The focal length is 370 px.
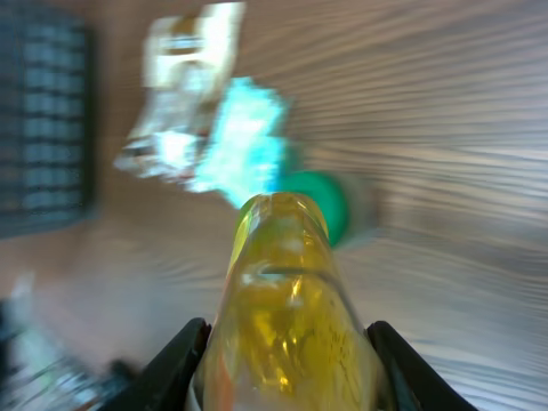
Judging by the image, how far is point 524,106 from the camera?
0.842ft

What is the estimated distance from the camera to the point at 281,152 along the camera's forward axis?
346mm

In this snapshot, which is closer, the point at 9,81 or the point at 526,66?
the point at 526,66

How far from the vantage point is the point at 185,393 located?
0.244 ft

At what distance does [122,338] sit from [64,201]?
24.1cm

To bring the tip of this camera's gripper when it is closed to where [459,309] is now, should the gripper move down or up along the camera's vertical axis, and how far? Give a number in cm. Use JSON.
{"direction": "down", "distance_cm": 5.0}

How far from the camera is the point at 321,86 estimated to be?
0.37 m

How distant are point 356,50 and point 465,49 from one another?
98mm

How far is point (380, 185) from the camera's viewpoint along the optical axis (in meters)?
0.33

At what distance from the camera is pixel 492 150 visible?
271 mm

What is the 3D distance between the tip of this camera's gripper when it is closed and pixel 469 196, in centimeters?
24.2

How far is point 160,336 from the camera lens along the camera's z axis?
55.2 cm

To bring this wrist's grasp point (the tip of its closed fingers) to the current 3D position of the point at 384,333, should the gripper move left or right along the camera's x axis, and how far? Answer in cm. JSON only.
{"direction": "right", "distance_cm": 1.8}

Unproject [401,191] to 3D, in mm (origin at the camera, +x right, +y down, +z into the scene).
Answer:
(112, -12, 317)

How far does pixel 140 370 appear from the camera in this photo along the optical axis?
586 mm

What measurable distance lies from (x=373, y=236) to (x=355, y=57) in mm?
169

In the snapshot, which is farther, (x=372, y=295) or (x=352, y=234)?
(x=372, y=295)

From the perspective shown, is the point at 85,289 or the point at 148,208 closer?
the point at 148,208

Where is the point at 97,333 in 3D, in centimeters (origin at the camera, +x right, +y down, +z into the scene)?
(-30.9, 22.6, 67.2)

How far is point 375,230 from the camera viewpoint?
0.33m

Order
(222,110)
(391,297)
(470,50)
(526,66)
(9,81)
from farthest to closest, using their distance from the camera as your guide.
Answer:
1. (9,81)
2. (222,110)
3. (391,297)
4. (470,50)
5. (526,66)

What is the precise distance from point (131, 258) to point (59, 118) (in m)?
0.24

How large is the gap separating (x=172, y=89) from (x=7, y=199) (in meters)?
0.30

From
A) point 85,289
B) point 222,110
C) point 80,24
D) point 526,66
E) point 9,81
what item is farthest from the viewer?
point 85,289

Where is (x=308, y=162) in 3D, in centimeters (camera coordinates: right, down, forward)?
(3.6, -4.4, 37.8)

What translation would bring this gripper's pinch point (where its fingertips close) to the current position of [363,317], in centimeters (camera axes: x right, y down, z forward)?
(7.8, 7.1, 24.8)

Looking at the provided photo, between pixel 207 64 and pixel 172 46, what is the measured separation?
0.07 m
